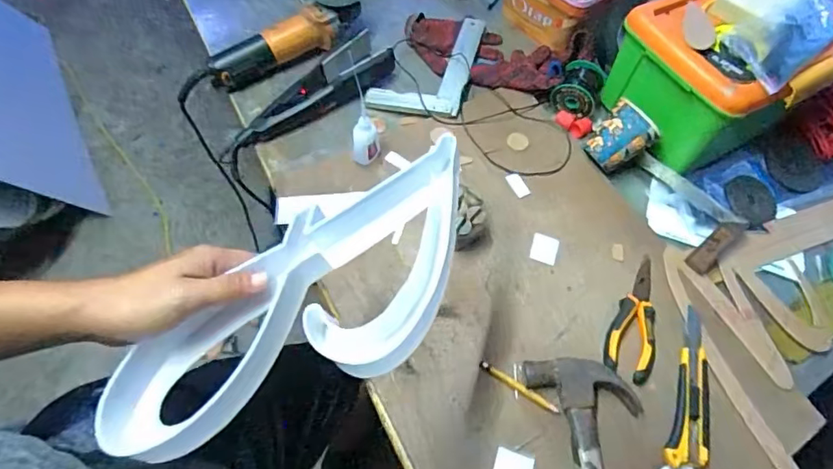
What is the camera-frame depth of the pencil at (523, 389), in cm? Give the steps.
Opposite edges: (480, 363), (559, 413)
Physical span across the line of sight ≈ 10.3 cm
Span in the image = √((559 - 480)² + (413 - 363)²) = 93 px
Focal length ≈ 510 px
Depth = focal length × physical span / span in the image = 510 × 10.3 / 93 = 56.5 cm
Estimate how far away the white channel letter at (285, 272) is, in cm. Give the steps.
Opposite edges: (94, 428), (455, 232)
Physical span across the line of sight ≈ 33.9 cm
Span in the image = √((455 - 94)² + (428 - 232)²) = 411 px
Depth = focal length × physical span / span in the image = 510 × 33.9 / 411 = 42.1 cm
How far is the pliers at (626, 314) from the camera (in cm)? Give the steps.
Opposite edges: (642, 259), (641, 385)
Physical span across the line of sight ≈ 15.2 cm
Span in the image = √((642 - 641)² + (385 - 259)²) = 126 px
Depth = focal length × physical span / span in the image = 510 × 15.2 / 126 = 61.5 cm
